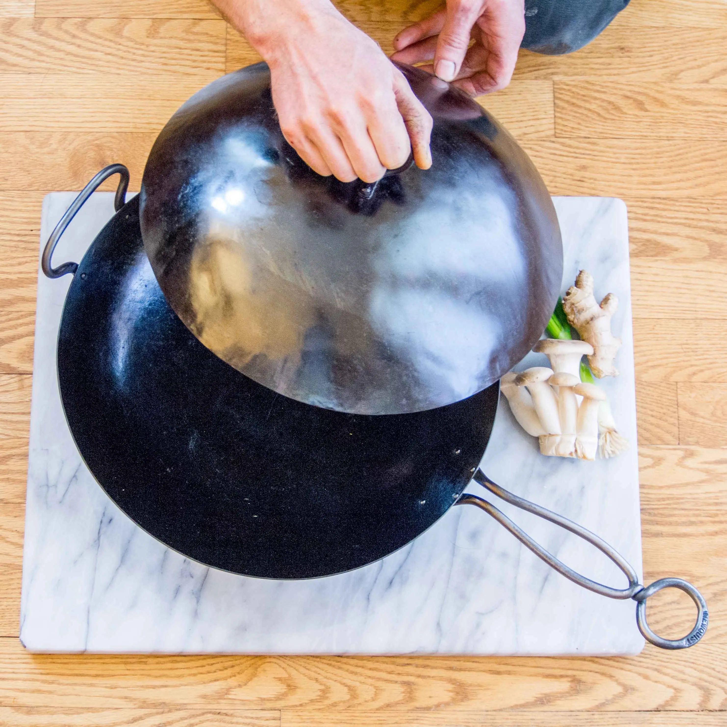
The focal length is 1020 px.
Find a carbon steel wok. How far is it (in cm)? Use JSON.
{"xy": [261, 444], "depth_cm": 87.4}
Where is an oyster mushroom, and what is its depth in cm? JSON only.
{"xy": [543, 405], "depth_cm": 96.1}
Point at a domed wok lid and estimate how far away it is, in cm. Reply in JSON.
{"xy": [352, 252], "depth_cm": 64.2}
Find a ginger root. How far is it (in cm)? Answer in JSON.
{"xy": [593, 323], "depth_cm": 98.7}
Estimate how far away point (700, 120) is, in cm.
116.9
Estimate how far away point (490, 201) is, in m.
0.66
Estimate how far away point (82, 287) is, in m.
0.87
